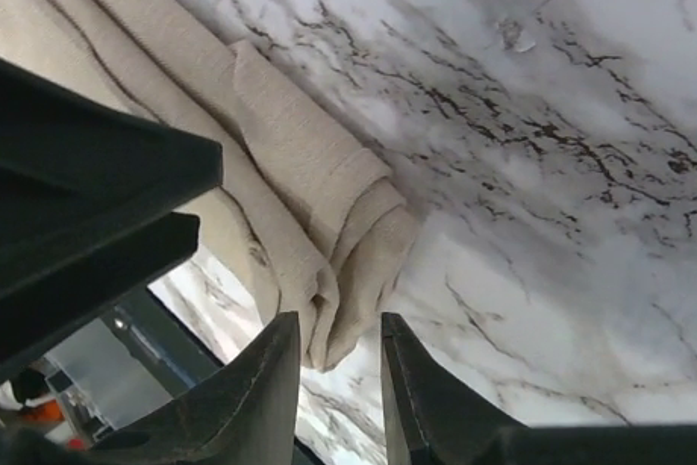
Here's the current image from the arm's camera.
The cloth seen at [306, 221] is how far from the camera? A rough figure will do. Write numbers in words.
Seventeen centimetres
